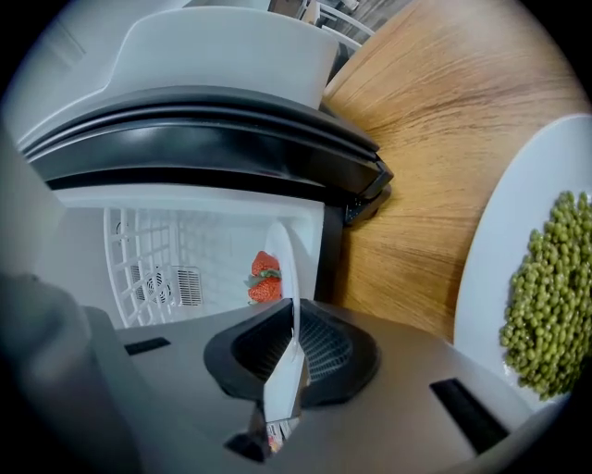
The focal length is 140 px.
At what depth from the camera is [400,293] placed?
0.288ft

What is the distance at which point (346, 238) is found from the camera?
0.501 ft

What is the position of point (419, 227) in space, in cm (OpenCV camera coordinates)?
(8.7, -0.4, 7.9)

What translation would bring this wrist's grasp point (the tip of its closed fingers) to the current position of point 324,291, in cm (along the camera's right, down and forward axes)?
(3.4, 0.1, 1.8)

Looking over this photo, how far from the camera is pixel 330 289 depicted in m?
0.128

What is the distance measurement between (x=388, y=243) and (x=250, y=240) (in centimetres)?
26.2

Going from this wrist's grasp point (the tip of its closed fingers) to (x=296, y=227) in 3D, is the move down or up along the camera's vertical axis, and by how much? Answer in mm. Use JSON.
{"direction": "up", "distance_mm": 59}

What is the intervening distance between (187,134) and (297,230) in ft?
0.362

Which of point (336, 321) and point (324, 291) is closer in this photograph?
point (336, 321)

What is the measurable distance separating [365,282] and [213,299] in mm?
325

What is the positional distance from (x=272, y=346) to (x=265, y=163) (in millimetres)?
113

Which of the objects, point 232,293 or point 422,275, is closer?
point 422,275

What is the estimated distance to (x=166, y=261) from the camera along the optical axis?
9.03 inches

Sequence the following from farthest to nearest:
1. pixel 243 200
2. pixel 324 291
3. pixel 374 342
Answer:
pixel 324 291
pixel 243 200
pixel 374 342

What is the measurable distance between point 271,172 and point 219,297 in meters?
0.328

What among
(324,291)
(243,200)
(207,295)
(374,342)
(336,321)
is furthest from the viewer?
(207,295)

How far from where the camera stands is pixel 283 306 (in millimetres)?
94

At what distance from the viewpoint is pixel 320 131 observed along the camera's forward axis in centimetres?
5.9

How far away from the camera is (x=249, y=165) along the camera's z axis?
0.207ft

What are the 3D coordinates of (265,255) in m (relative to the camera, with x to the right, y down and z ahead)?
(-0.038, 0.026, 0.168)

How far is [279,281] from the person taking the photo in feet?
0.476

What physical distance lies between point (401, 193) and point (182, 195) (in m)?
0.160

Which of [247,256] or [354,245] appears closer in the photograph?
[354,245]

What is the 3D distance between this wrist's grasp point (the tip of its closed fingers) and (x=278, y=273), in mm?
43

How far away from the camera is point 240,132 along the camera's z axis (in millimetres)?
49

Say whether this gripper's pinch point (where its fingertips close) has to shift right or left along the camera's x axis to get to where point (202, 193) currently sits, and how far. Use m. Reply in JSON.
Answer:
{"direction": "left", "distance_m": 0.056}

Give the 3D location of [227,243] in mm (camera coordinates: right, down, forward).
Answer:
(-147, 21, 282)
